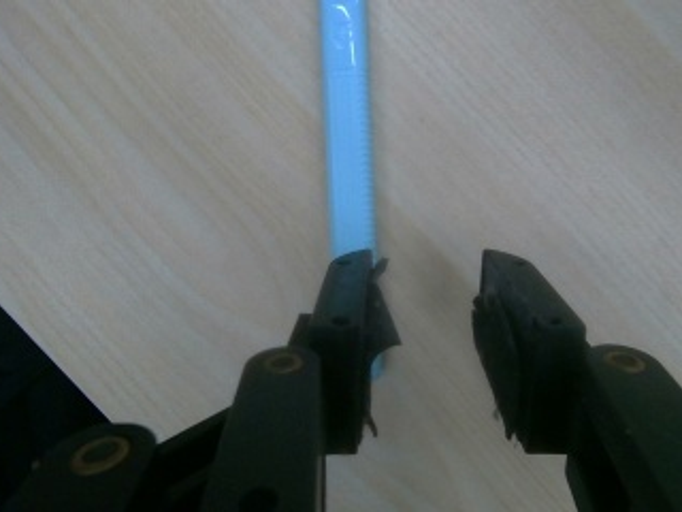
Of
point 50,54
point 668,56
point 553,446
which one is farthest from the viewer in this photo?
point 50,54

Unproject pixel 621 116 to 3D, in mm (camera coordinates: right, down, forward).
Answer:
(77, -38, 120)

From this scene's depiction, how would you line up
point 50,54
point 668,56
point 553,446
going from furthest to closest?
point 50,54
point 668,56
point 553,446

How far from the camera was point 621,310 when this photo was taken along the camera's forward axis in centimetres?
12.5

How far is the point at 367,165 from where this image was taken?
0.13 meters

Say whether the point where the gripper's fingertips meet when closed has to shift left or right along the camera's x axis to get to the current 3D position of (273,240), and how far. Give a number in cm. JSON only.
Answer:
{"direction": "left", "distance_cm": 3.9}

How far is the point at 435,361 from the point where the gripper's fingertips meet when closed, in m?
0.04

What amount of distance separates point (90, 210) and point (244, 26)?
71 millimetres

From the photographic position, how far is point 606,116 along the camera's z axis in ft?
0.40

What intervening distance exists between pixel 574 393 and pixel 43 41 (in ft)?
0.54

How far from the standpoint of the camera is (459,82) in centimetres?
12.6

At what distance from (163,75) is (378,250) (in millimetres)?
80

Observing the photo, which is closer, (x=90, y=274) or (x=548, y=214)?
(x=548, y=214)

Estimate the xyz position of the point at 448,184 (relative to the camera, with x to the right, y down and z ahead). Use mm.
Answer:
(31, -20, 129)

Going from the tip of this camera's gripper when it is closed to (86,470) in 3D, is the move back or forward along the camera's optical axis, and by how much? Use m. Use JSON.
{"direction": "back", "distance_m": 0.056}

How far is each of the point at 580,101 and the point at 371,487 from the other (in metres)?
0.13

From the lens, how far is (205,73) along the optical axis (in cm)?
13.6

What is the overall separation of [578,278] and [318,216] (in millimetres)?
76

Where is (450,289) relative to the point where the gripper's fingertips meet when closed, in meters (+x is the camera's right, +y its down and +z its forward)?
(0.012, 0.003, 0.020)

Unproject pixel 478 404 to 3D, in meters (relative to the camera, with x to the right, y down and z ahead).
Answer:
(0.041, 0.044, 0.133)

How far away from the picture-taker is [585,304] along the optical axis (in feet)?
0.41

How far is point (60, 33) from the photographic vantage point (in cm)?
14.2

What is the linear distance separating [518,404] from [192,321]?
102 mm

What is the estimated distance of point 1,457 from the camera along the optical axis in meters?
0.17

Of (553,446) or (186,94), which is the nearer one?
(553,446)

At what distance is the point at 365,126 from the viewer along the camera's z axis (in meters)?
0.13

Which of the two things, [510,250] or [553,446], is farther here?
[510,250]
